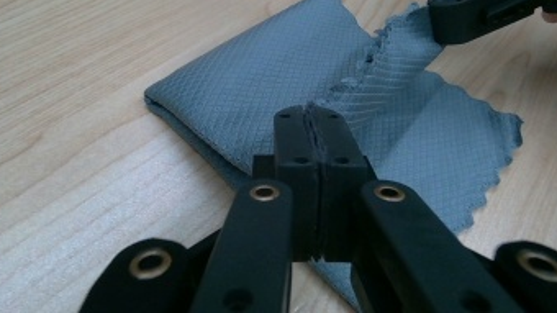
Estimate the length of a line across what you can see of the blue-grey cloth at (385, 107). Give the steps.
Actual size ≈ 16.2 cm
Edge pixels: (183, 67), (520, 135)
Size in the image = √((520 - 183)² + (135 - 67)²) = 344 px
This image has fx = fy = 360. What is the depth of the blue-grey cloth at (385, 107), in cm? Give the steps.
Distance from the camera = focal length × actual size / size in the image = 360 × 16.2 / 344 = 17.0 cm
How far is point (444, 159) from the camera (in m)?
0.160
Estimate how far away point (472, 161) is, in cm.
16.2
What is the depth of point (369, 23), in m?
0.213
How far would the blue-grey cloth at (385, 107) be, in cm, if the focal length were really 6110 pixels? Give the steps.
Distance from the camera = focal length × actual size / size in the image = 6110 × 16.2 / 344 = 287.7 cm
